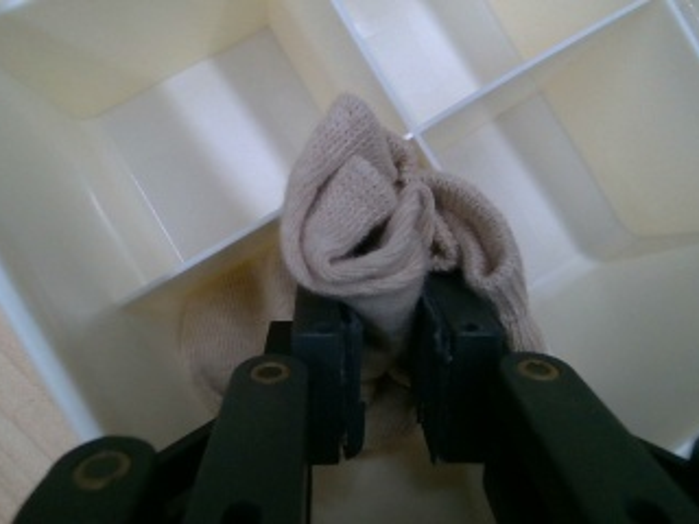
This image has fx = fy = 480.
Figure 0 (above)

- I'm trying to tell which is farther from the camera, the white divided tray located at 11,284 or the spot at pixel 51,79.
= spot at pixel 51,79
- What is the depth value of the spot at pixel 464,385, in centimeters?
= 7.0
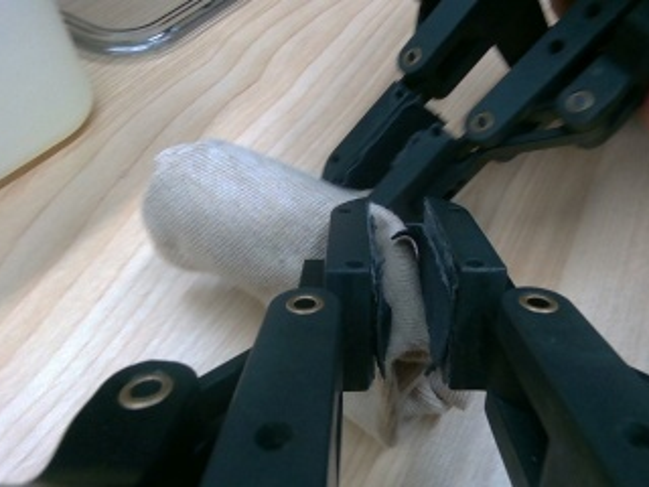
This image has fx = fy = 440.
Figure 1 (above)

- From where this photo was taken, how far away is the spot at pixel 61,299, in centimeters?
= 13.9
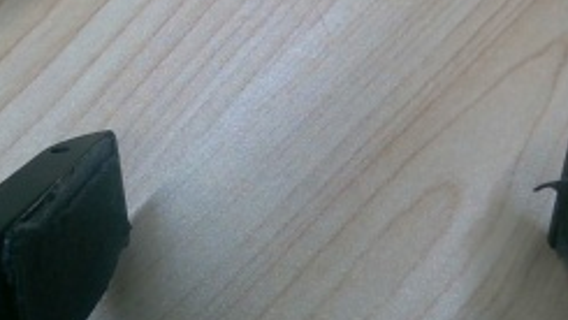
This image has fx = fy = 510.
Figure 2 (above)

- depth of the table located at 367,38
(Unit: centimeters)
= 11.9
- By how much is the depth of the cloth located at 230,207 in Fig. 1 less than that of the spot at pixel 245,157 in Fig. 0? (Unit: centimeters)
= 3.8
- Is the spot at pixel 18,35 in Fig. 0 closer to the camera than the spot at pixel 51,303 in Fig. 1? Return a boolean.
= true
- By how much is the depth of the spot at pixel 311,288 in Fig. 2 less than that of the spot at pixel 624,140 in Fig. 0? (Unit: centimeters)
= 3.4
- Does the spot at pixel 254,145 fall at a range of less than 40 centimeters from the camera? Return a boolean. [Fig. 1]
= true
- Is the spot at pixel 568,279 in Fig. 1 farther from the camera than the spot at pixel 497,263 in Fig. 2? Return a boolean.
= true
